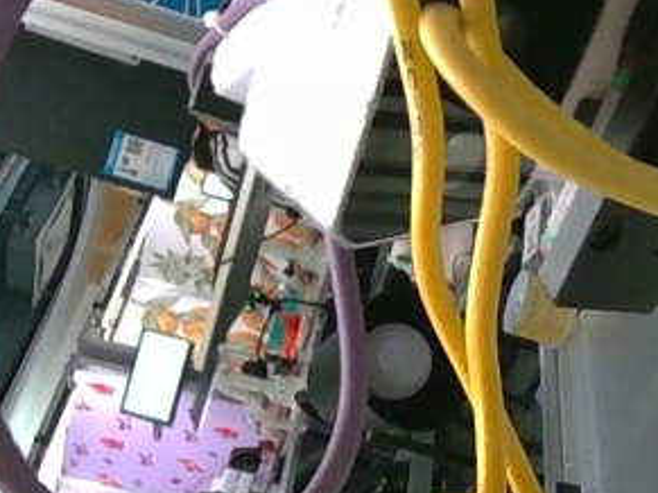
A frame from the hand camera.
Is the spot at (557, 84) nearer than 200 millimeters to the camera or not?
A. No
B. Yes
B

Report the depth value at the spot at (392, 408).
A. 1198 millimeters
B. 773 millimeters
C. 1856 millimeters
B

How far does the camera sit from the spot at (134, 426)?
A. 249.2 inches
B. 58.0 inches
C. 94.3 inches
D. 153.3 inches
D

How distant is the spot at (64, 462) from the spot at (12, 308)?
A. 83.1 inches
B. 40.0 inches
A

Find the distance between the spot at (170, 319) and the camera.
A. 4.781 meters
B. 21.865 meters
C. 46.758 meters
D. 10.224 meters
A

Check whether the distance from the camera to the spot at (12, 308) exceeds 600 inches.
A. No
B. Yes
A

